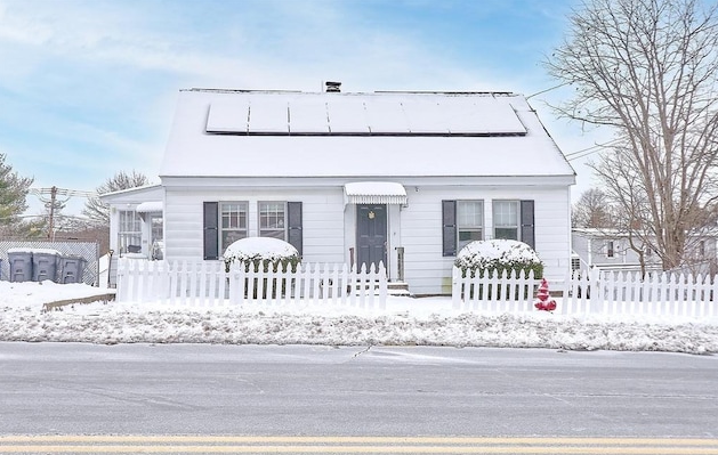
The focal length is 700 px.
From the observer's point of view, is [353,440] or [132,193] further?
[132,193]

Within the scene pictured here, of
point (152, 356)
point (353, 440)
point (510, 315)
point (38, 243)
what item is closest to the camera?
point (353, 440)

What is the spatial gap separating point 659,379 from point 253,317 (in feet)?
21.8

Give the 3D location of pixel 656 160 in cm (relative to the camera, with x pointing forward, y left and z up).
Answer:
(2374, -1016, 230)

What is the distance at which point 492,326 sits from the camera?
11519 millimetres

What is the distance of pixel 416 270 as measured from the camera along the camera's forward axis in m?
17.9

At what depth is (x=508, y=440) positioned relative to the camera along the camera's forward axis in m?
5.34

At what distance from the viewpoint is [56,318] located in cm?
1125

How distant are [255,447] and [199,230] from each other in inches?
502

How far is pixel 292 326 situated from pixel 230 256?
532 centimetres

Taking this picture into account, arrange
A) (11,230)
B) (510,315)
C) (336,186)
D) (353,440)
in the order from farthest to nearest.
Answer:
(11,230)
(336,186)
(510,315)
(353,440)

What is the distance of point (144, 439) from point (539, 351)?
20.6 ft

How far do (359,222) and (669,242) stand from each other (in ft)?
36.9

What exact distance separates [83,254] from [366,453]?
60.5 feet

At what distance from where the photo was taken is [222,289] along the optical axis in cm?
1422

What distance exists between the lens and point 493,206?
18.0 m

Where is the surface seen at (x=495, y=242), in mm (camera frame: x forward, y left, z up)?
(16633, -3270, -354)

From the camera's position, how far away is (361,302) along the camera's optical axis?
13.9m

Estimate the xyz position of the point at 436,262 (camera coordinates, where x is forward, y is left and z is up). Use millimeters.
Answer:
(17918, -1996, -910)

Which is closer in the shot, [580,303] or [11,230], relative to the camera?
[580,303]

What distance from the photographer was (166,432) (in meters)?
5.33

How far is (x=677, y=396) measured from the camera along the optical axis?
282 inches

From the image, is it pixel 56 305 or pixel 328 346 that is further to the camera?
pixel 56 305
